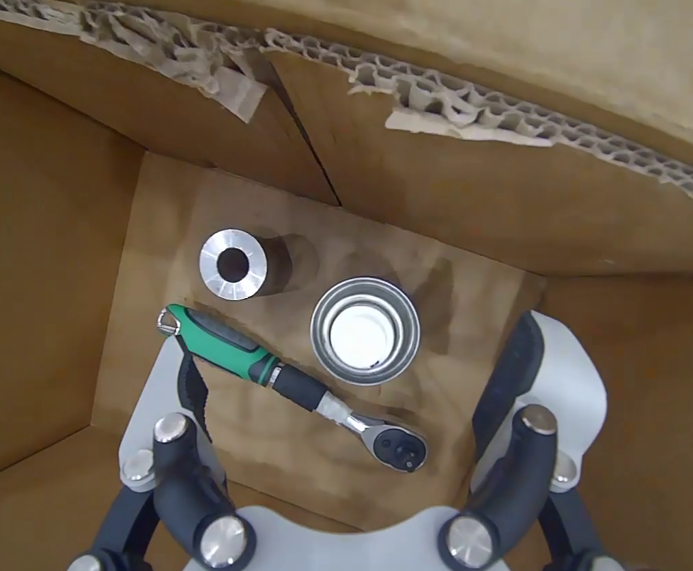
Straight-line distance, the bore near 233,273 to pixel 83,418: 18.7 cm.
Along the camera's viewing axis, the bore near 233,273 is 19.2 cm out.
From the camera's viewpoint, the closer of pixel 541,447 and the green-handled ratchet wrench near 291,383 is pixel 541,447.
